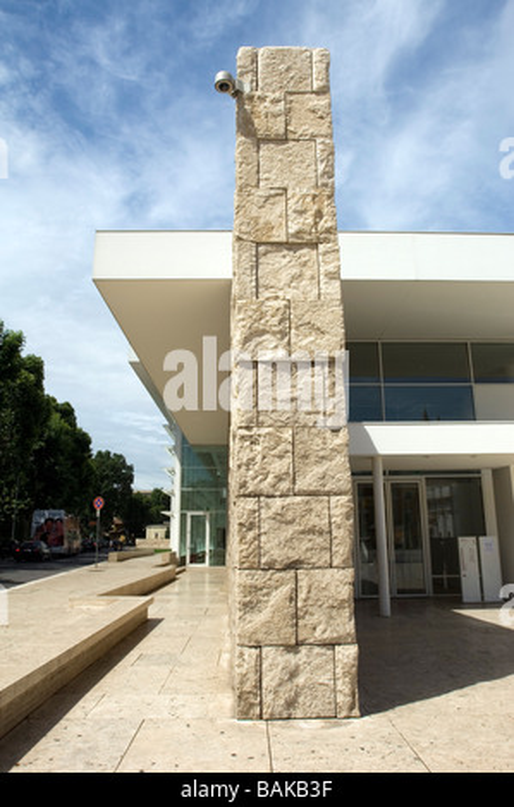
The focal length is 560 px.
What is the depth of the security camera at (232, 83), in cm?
559.0
